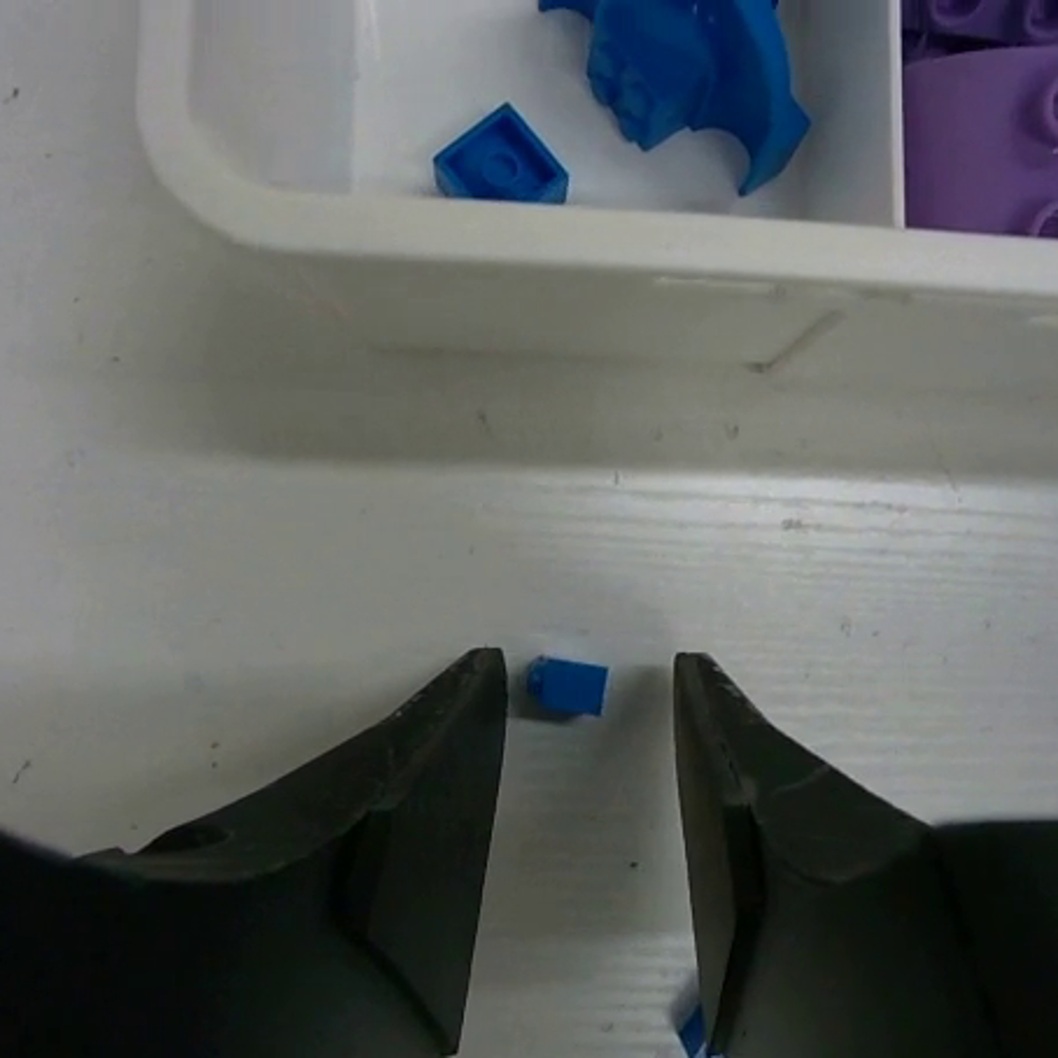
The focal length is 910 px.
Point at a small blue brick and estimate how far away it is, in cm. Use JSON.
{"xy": [504, 159], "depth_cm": 14.6}
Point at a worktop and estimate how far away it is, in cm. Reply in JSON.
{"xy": [168, 537], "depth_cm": 14.7}
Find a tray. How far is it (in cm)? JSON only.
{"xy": [656, 259], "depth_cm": 9.7}
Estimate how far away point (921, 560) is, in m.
0.166
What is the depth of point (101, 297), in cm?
14.7
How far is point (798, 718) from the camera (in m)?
0.161
